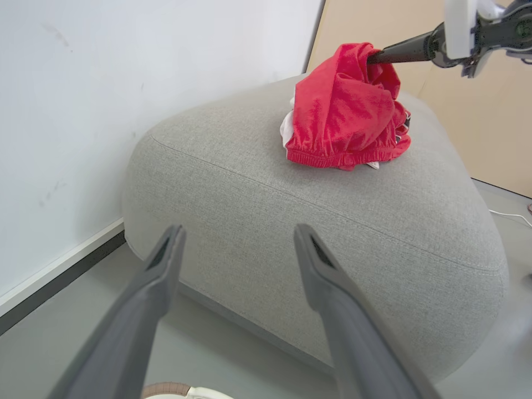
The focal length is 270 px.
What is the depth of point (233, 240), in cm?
37.1
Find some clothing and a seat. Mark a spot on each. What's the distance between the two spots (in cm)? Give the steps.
Clothing: at (346, 110), depth ≈ 32.4 cm
Seat: at (266, 221), depth ≈ 34.6 cm
Gap in the image plane ≈ 16.5 cm
Depth gap = 34.6 - 32.4 = 2.2 cm
Total distance = sqrt(gap in the image plane^2 + depth gap^2) = sqrt(16.5^2 + 2.2^2) = 16.6 cm
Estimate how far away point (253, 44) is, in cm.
83.3
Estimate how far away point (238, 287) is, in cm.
40.4
